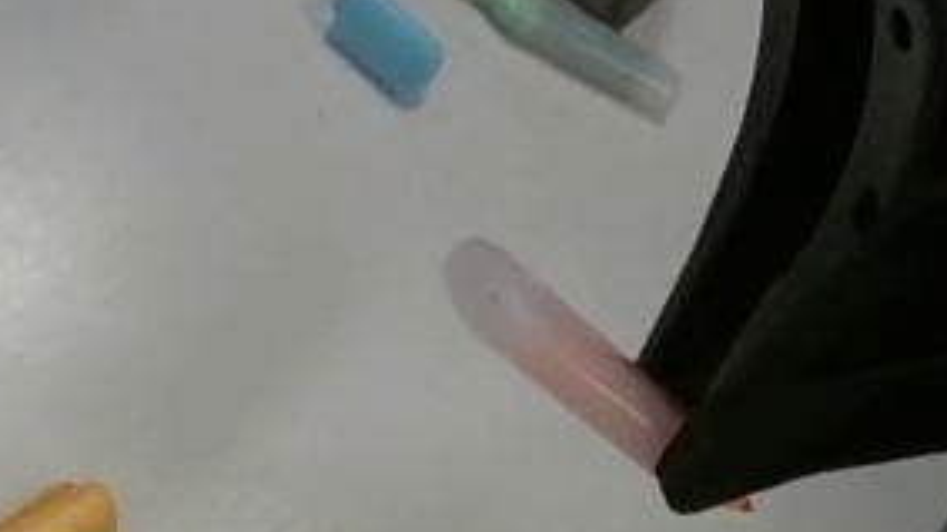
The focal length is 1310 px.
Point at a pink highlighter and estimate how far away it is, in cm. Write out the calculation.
Location: (523, 319)
Edges: (449, 256), (667, 444)
Apparent size = √((667 - 449)² + (444 - 256)²) = 288 px
Actual size ≈ 5.9 cm
Distance = focal length · actual size / apparent size = 1310 · 5.9 / 288 = 26.8 cm
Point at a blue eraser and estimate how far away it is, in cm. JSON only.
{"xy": [379, 35], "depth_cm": 46.6}
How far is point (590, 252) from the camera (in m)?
0.51
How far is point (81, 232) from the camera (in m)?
0.39
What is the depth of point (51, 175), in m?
0.40
